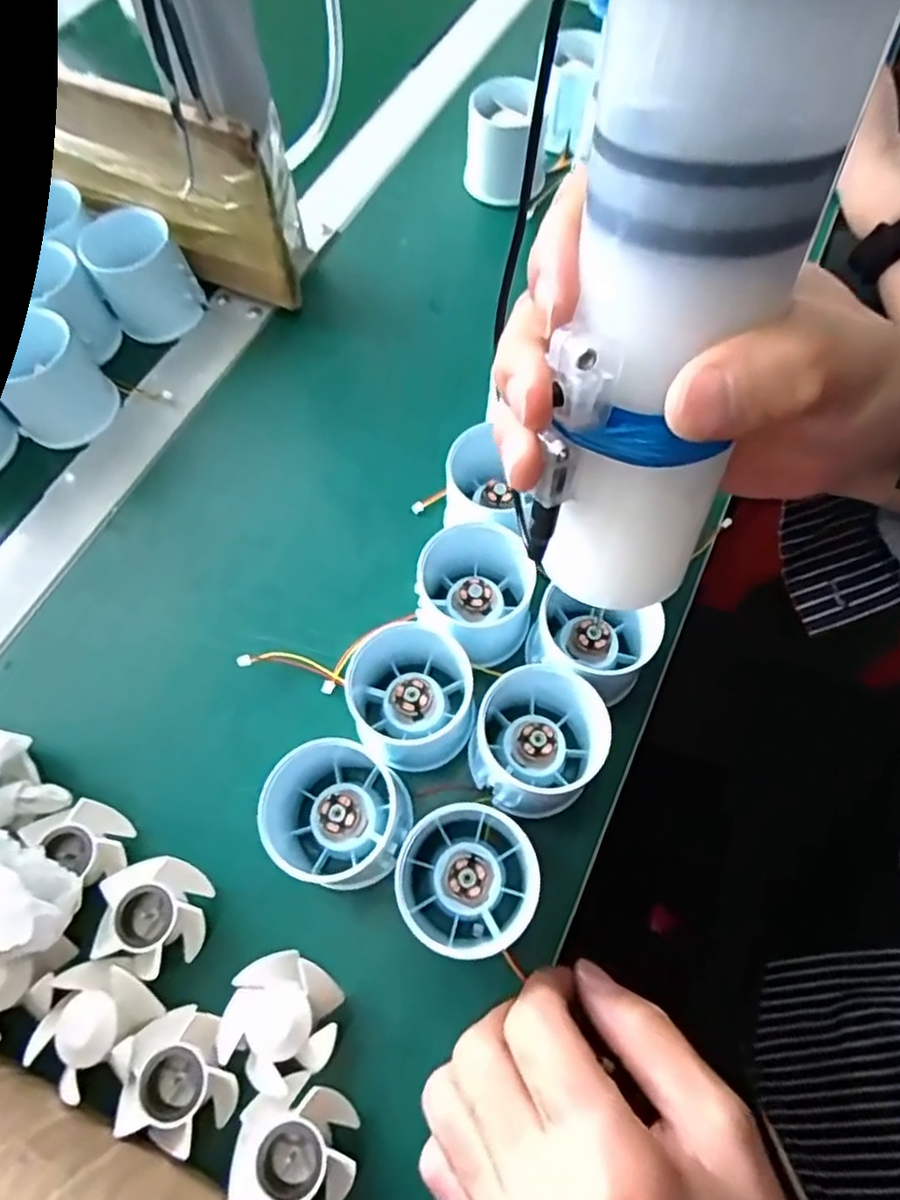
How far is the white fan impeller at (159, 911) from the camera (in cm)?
26.7
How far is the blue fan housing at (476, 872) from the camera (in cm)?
26.9
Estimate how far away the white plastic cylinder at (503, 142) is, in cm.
43.9
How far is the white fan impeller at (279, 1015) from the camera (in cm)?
25.4
